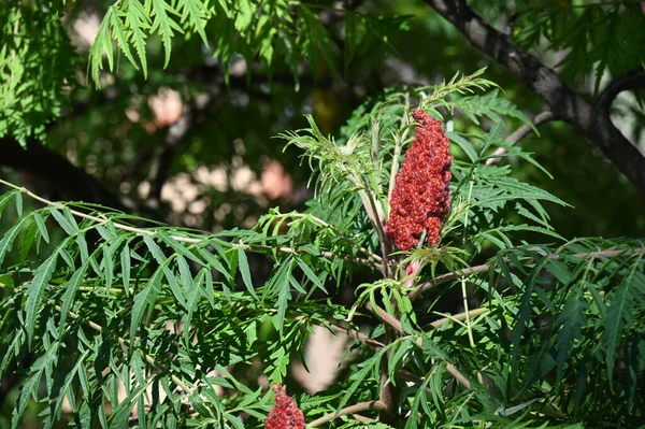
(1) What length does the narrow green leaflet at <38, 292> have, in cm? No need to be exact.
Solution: approx. 9 centimetres
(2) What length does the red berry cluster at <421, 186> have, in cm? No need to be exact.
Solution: approx. 13 centimetres
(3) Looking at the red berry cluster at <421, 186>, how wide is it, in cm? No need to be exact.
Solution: approx. 6 centimetres
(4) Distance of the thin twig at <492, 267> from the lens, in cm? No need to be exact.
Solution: approx. 147 centimetres
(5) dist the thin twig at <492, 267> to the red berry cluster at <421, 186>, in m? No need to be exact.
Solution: approx. 0.13 metres
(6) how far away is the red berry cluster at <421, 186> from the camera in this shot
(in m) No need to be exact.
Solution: approx. 1.56 metres
